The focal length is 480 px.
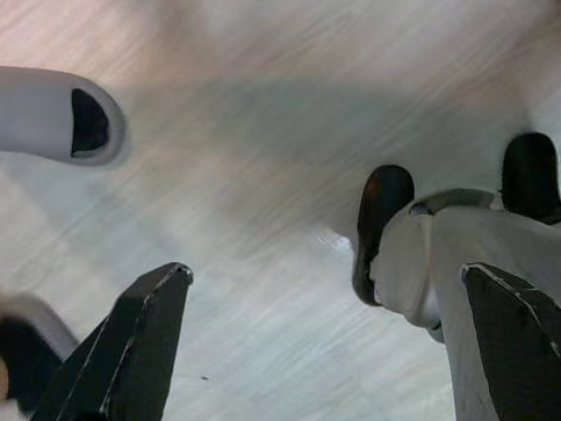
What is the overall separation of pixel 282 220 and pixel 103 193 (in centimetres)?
23.0

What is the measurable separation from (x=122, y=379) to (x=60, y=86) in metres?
0.54

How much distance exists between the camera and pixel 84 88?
21.38 inches

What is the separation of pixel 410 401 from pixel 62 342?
471 mm

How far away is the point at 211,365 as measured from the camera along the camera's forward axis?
0.64m

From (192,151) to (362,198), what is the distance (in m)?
0.22

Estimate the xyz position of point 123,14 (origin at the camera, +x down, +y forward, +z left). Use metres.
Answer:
(-0.241, 0.578, 0.192)

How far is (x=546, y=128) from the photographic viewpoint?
0.59 m

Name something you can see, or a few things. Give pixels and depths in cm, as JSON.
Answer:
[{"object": "white slipper", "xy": [36, 113], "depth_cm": 51.2}]

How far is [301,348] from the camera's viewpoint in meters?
0.63

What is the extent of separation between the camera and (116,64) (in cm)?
58.6

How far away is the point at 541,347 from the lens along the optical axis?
0.255ft

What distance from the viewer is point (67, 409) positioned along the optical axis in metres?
0.07

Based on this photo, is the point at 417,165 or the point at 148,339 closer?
the point at 148,339

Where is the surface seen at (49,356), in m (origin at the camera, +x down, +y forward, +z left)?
(0.181, 0.593, 0.286)

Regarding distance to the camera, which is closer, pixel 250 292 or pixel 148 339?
pixel 148 339

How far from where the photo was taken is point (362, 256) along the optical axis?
0.58 metres

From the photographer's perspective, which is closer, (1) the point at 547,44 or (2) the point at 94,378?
(2) the point at 94,378
